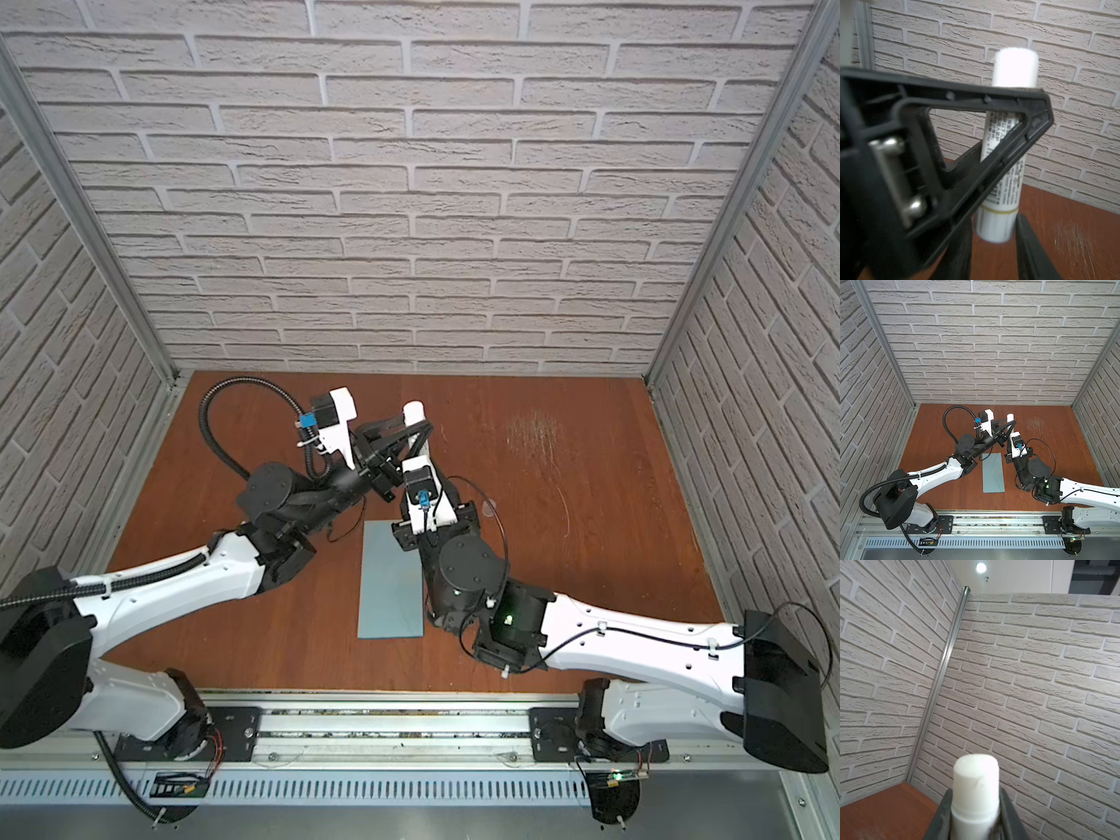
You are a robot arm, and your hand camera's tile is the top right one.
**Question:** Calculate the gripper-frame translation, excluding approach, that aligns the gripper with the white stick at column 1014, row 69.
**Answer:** 1 cm right and 8 cm up

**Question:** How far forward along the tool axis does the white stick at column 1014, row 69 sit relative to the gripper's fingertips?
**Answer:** About 2 cm

